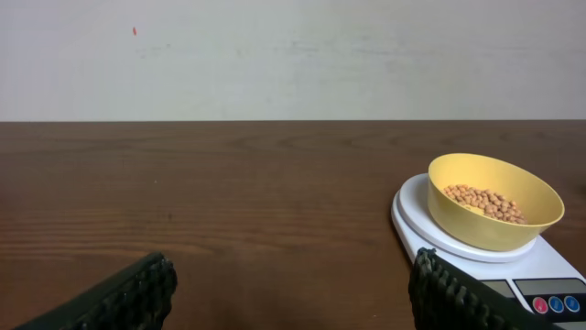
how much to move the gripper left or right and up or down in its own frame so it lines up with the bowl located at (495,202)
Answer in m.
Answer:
0.220 metres right, 0.105 metres down
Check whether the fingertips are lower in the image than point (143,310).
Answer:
no
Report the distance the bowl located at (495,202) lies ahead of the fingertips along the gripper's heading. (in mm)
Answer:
202 millimetres
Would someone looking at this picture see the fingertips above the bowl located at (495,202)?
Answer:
no
